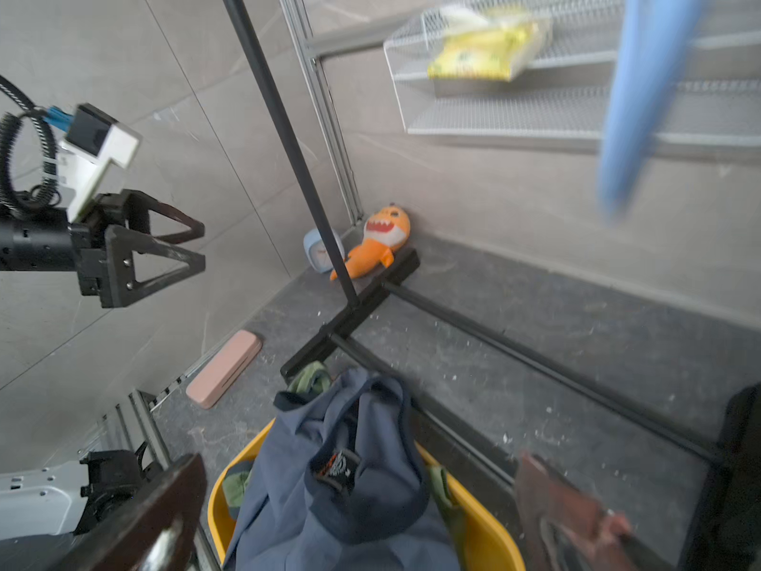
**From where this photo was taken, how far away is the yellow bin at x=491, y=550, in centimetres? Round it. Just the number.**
34

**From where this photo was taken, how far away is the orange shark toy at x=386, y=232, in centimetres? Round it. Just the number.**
75

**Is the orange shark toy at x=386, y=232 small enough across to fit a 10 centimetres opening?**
yes

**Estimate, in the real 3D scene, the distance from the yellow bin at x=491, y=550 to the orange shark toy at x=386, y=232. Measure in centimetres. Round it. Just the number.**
56

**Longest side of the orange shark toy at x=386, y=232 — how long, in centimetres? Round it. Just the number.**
19

